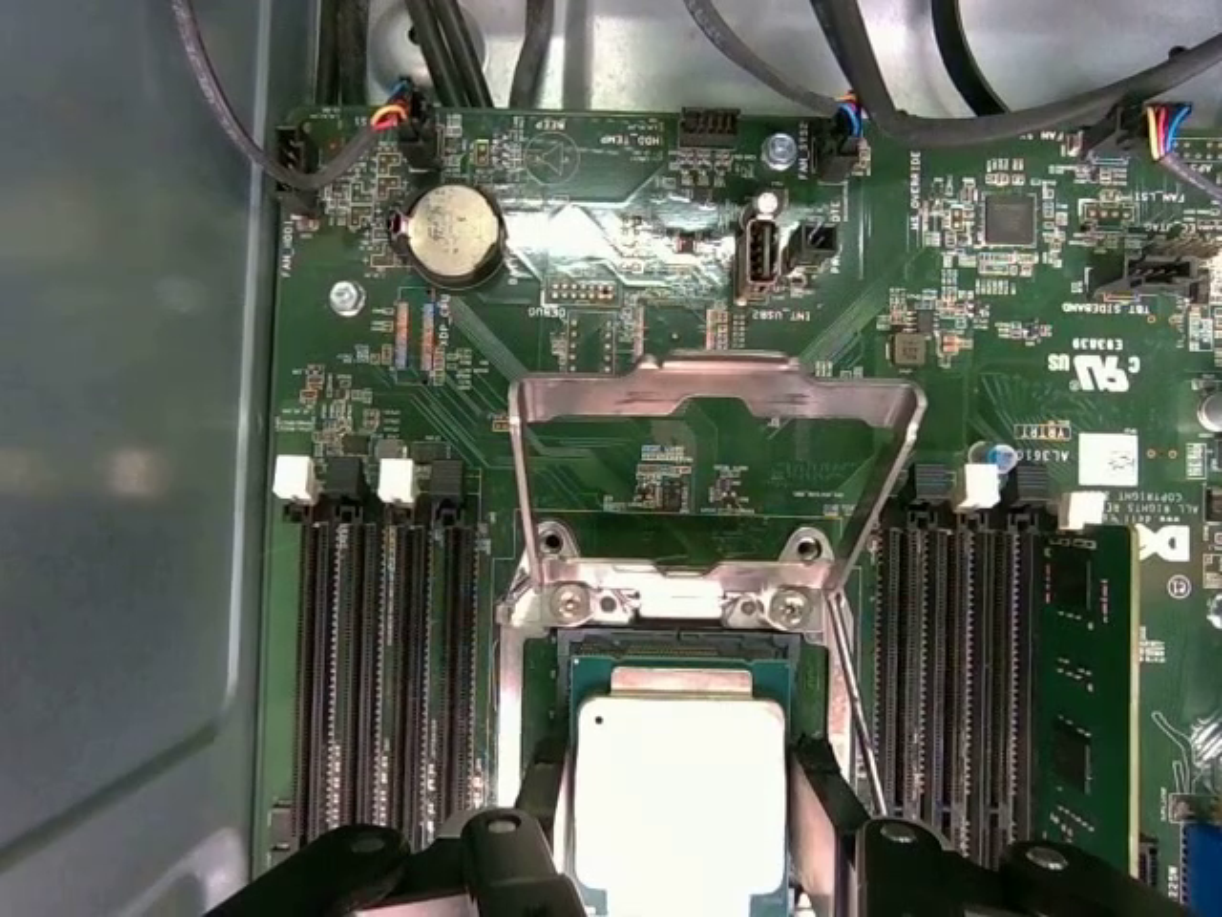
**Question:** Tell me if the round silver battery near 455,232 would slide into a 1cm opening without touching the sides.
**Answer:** no

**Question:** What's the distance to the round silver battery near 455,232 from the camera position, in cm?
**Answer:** The round silver battery near 455,232 sits about 16.1cm away.

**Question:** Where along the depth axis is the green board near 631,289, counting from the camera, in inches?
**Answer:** Approximately 6.6in.

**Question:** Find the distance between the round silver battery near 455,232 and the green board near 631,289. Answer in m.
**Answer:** The distance is about 0.040m.

